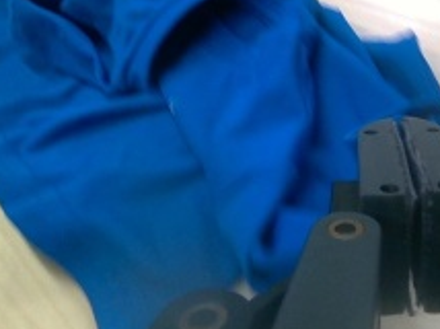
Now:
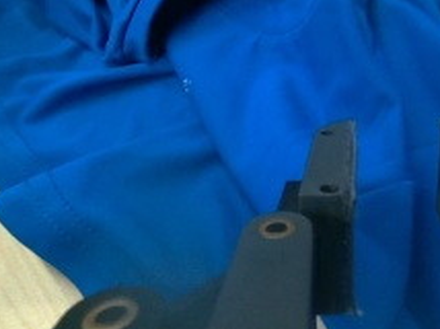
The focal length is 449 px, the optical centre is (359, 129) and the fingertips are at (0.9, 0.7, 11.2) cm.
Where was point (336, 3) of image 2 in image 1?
[294, 44]
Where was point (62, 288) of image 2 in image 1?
[60, 287]
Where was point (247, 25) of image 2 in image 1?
[226, 60]
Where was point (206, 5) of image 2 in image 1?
[194, 45]
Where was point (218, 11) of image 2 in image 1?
[203, 49]
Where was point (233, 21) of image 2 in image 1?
[214, 57]
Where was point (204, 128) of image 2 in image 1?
[190, 148]
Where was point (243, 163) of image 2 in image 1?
[223, 176]
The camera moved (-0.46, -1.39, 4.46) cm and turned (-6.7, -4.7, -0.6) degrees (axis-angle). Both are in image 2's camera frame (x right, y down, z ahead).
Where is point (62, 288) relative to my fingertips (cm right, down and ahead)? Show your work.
Same point in image 1: (60, 287)
Lens distortion: small
Corrected for the turn = (60, 287) rotated by (6.7, 4.7, 0.6) degrees = (118, 221)
Shift in y = 221 - 288 = -67 px
Pixels from centre = 221 - 129 = 92 px
Depth = (focal length * move down - pixels from centre * move ahead) / shift = (449 * (-1.39) - 92 * 4.46) / (-67) = (-624.11 - 410.32) / (-67) = -1034.43 / (-67) = 15.4 cm
Right of the camera: about -10.3 cm
Down from the camera: about 5.6 cm
From the fingertips = (right, down, depth) - fingertips = (-10.3, 5.6, 15.4) - (0.9, 0.7, 11.2) = (-11.2, 4.9, 4.2) cm
Would closing now pinch that exact spot? no
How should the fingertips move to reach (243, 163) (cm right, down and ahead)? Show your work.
Same point in image 1: (223, 176)
Lens distortion: small
Corrected for the turn = (223, 176) rotated by (6.7, 4.7, 0.6) degrees = (263, 122)
Shift in y = 122 - 163 = -41 px
Pixels from centre = 122 - 129 = -7 px
Depth = (focal length * move down - pixels from centre * move ahead) / shift = (449 * (-1.39) - (-7) * 4.46) / (-41) = (-624.11 - (-31.22)) / (-41) = -592.89 / (-41) = 14.5 cm
Right of the camera = (x - centre x) * depth / focal length = (243 - 359) * 14.5 / 449 = -3.7 cm
Down from the camera = (y - centre y) * depth / focal length = (163 - 129) * 14.5 / 449 = 1.1 cm
From the fingertips = (right, down, depth) - fingertips = (-3.7, 1.1, 14.5) - (0.9, 0.7, 11.2) = (-4.6, 0.4, 3.3) cm
Would closing now pinch that exact spot? no
